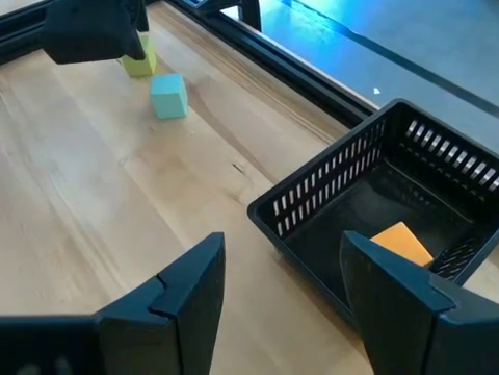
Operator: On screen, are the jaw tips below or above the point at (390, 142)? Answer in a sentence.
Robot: In the frame, the jaw tips are below the point at (390, 142).
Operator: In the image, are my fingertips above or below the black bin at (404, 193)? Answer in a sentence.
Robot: The fingertips appear below the black bin at (404, 193) in the image.
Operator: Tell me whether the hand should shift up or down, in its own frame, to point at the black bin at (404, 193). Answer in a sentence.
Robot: In the gripper's frame, pointing straight at the black bin at (404, 193) requires the gripper to move down.
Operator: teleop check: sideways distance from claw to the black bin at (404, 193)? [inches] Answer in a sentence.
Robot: The arm's lateral step to align the jaws with the black bin at (404, 193) is 4.4 inches right.
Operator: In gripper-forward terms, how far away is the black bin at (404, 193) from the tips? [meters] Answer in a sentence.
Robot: Ignoring sideways offset, the black bin at (404, 193) is ahead of the fingertips along the gripper's pointing direction by 0.160 meters.
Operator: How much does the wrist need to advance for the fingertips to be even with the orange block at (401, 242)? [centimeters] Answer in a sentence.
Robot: In the pointing direction, the distance still to close between the jaws and the orange block at (401, 242) is 9.6 centimeters.
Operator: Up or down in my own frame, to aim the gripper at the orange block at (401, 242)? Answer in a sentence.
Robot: To aim directly at the orange block at (401, 242), the end effector must shift, in its own frame, down.
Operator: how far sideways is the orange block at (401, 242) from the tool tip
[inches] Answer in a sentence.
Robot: The sideways correction needed to align the end effector with the orange block at (401, 242) is 3.3 inches right.
